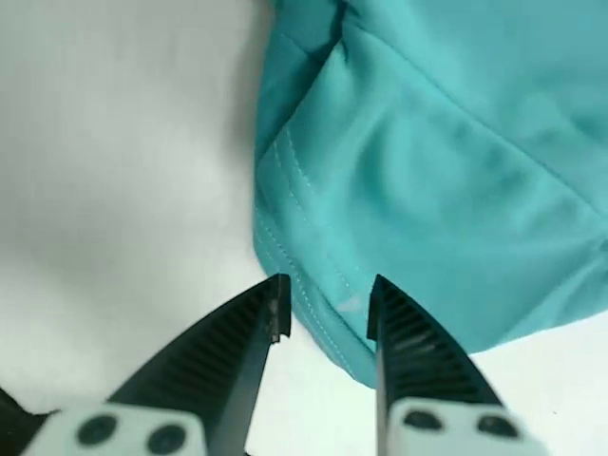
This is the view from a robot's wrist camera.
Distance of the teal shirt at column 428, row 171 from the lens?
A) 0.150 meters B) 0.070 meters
A)

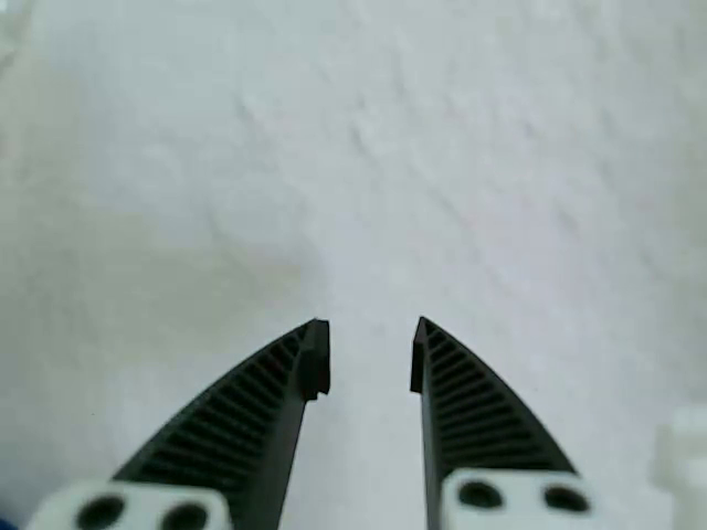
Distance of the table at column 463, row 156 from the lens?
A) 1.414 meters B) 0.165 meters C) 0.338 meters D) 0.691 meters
B)

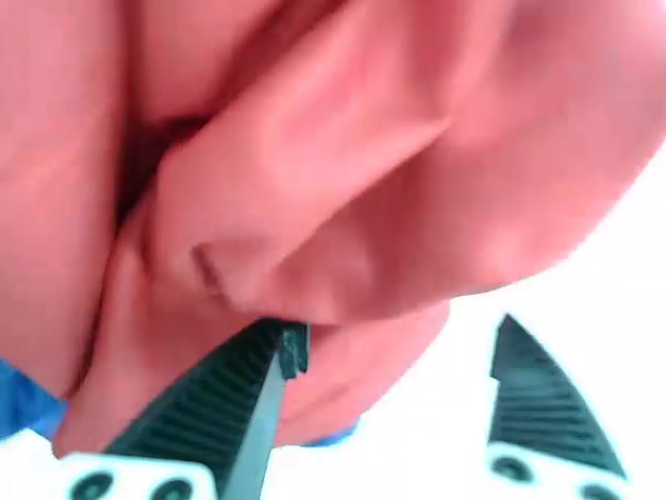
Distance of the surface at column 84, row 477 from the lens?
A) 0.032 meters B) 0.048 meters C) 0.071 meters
C)

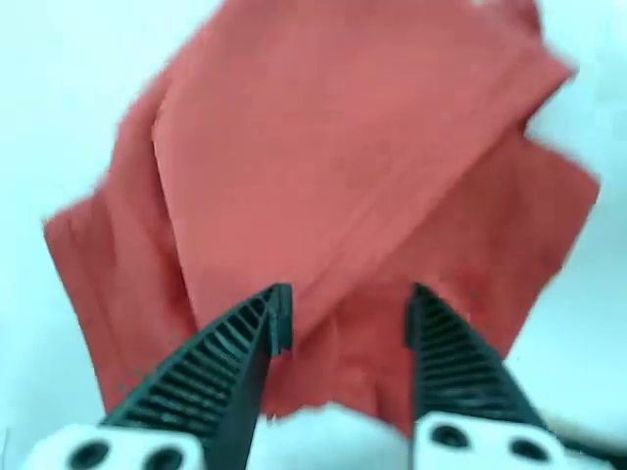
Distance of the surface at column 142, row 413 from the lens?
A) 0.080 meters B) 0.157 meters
A)

